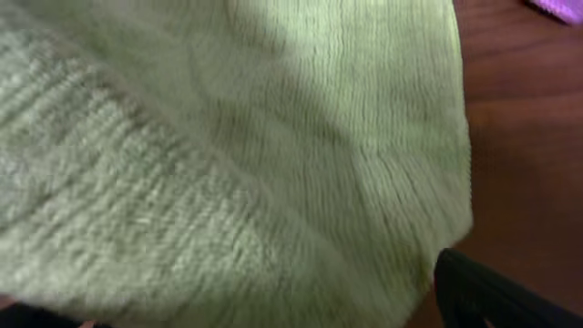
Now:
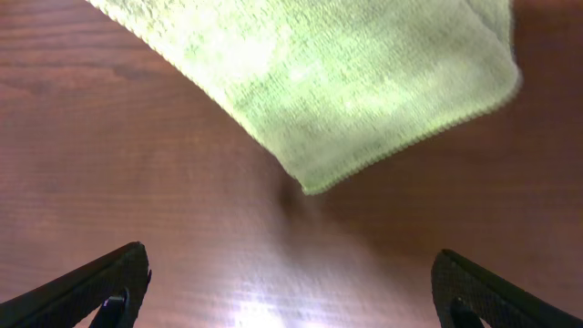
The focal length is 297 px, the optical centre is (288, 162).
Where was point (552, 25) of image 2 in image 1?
[519, 146]
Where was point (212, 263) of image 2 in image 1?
out of view
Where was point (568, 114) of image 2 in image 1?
[555, 236]
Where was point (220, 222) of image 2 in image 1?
out of view
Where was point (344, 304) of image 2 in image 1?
out of view
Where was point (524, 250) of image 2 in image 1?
out of view
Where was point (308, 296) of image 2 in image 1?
out of view
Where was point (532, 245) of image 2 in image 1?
out of view
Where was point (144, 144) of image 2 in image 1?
hidden
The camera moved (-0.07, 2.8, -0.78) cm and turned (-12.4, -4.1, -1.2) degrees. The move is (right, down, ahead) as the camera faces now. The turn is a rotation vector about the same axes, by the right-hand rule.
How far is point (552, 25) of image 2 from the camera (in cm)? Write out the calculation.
Match in image 1: (519, 146)
Lens distortion: small
Corrected for the turn = (519, 146) rotated by (12.4, 4.1, 1.2) degrees = (566, 82)
Disparity in y = 82 - 25 = 57 px
Pixels from centre = 82 - 162 = -80 px
Depth = (focal length × move down - pixels from centre × move ahead) / disparity = (297 × 2.8 - (-80) × (-0.78)) / 57 = (831.6 - 62.4) / 57 = 769.2 / 57 = 13.5 cm
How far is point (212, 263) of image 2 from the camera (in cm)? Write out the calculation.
Match in image 1: out of view, so can't triangulate
Estimated depth ≈ 15.9 cm
